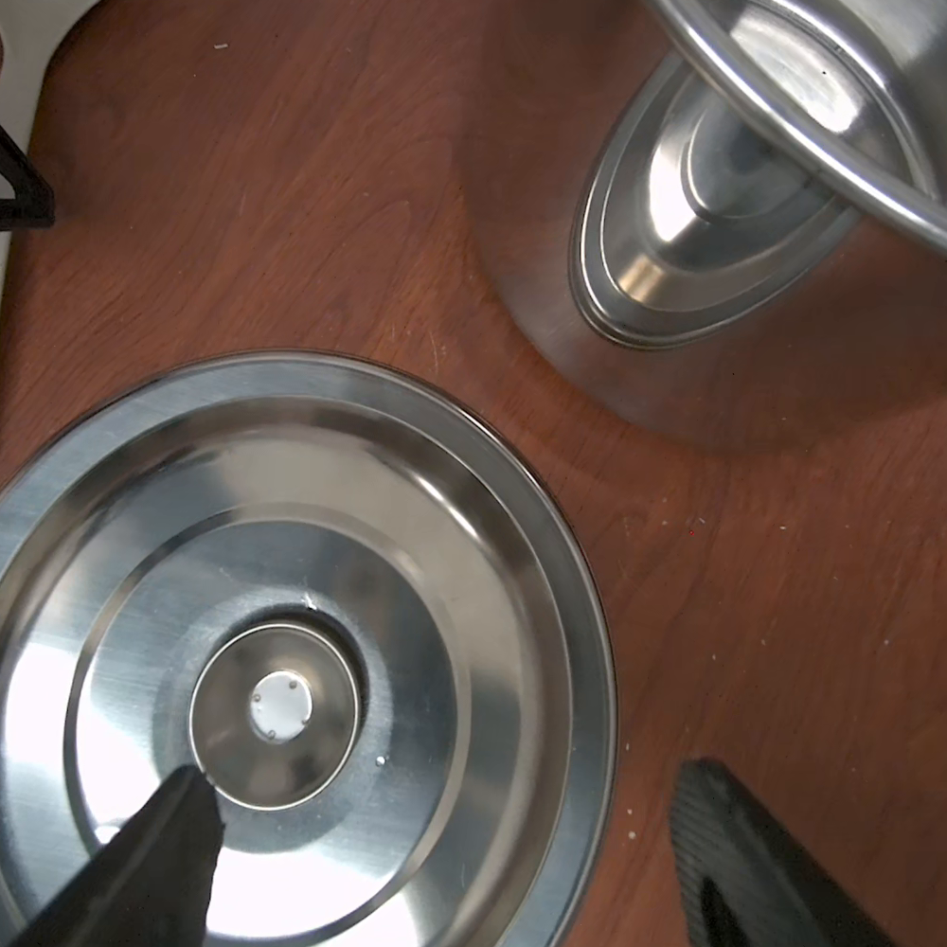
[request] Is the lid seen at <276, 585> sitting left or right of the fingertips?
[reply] left
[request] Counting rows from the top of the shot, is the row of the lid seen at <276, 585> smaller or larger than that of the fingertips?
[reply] smaller
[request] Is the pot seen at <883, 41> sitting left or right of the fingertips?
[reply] right
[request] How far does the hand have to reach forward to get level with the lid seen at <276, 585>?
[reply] 12.9 centimeters
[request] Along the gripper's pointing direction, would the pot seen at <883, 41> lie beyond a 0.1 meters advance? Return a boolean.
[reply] true
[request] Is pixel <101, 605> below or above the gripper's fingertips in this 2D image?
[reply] above
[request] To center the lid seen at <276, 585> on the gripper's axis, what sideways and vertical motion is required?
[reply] left: 7.0 centimeters, then down: 6.3 centimeters
